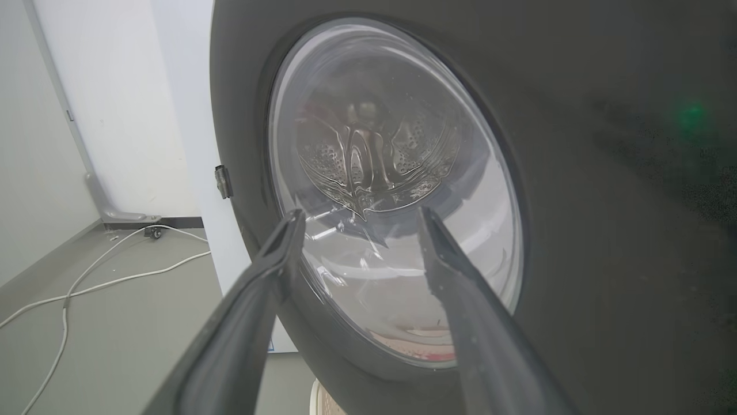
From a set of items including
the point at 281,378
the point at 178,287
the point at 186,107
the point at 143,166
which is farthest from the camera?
the point at 143,166

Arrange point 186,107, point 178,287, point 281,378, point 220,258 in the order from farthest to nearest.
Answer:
point 178,287
point 281,378
point 220,258
point 186,107

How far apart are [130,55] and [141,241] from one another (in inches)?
25.43

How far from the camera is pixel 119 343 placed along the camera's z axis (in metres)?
0.670

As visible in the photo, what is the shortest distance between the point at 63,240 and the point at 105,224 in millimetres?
168

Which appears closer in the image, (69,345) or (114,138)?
(69,345)

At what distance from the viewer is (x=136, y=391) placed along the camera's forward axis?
56.9 cm

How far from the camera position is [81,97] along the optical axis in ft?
2.891

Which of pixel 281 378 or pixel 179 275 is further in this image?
pixel 179 275

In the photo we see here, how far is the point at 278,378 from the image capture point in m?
0.596

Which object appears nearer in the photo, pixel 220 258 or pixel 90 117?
pixel 220 258

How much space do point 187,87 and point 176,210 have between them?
2.905 ft

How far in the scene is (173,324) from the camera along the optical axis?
2.369 feet

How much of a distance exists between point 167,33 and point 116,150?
0.878 m

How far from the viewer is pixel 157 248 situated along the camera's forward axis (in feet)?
3.326

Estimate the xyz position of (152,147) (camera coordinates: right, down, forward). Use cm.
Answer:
(-74.0, -18.4, 96.9)

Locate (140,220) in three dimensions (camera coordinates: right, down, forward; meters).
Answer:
(-0.854, 0.077, 1.056)

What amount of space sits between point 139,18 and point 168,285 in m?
0.795

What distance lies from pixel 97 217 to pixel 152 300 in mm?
516

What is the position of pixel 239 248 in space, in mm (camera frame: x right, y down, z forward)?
(-217, 83, 488)

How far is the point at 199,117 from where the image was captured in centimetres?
39.0

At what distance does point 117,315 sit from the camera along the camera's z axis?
2.452 feet

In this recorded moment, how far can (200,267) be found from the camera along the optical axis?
0.924m
